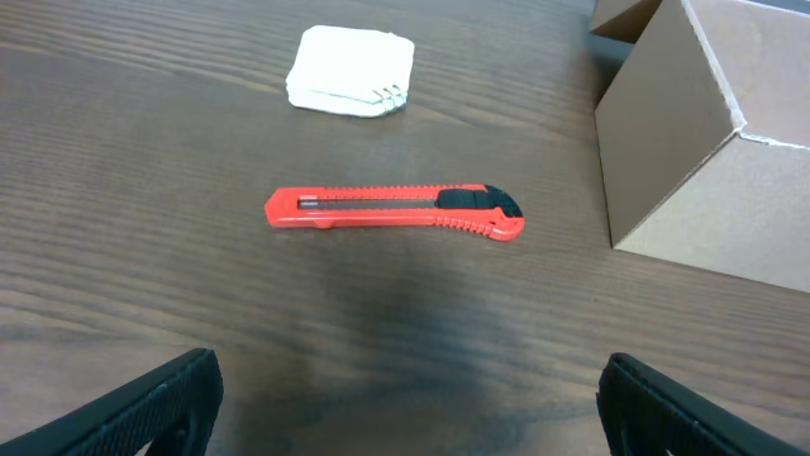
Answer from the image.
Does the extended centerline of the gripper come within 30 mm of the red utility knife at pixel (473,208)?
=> No
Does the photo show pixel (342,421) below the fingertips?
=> Yes.
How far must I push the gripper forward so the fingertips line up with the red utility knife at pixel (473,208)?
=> The red utility knife at pixel (473,208) is 0.150 m ahead.
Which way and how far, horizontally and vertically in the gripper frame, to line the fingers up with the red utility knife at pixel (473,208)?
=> To center the red utility knife at pixel (473,208) on the tool axis, the gripper moves 0.038 m to the right and 0.023 m down.
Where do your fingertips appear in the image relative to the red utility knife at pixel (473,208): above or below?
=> In the image, the fingertips are below the red utility knife at pixel (473,208).
